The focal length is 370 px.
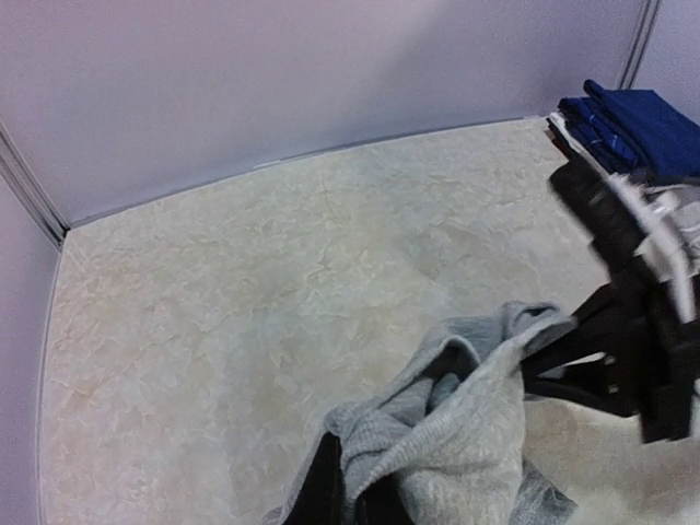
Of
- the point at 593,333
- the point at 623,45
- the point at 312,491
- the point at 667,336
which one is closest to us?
the point at 312,491

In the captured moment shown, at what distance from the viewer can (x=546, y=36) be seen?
20.33 inches

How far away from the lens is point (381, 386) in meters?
0.342

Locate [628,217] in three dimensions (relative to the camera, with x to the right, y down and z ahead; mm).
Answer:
(131, -19, 140)

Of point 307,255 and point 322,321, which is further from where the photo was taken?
point 307,255

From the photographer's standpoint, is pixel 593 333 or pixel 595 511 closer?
pixel 593 333

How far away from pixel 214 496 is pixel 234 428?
0.229 feet

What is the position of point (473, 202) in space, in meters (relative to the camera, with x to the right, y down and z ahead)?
(0.172, -0.074, 0.488)

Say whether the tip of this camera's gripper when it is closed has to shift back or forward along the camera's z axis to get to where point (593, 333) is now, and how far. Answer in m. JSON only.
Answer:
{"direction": "forward", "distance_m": 0.073}

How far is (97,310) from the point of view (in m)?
0.401

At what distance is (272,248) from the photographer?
17.76 inches

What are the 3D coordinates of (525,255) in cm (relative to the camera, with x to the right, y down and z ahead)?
(22.3, -0.2, 43.1)

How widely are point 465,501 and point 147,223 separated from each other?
0.533m

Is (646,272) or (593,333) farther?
(593,333)

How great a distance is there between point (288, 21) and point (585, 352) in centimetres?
47.5

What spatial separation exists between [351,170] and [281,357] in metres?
0.295

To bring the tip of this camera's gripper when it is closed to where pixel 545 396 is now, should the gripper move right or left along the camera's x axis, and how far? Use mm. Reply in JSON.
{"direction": "right", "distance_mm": 123}

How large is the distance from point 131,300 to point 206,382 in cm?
15.8

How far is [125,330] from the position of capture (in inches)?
15.10

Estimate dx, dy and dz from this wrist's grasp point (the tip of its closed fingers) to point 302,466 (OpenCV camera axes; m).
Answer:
(-0.041, 0.135, 0.204)

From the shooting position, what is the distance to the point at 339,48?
1.513ft

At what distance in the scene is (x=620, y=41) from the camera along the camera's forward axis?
54.9cm

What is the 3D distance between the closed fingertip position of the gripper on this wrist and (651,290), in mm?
165

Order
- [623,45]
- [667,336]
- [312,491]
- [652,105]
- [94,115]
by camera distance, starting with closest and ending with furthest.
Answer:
[312,491] → [667,336] → [94,115] → [652,105] → [623,45]

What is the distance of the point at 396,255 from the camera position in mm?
439

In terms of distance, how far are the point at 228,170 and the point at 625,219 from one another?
53.5 centimetres

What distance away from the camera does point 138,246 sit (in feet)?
1.519
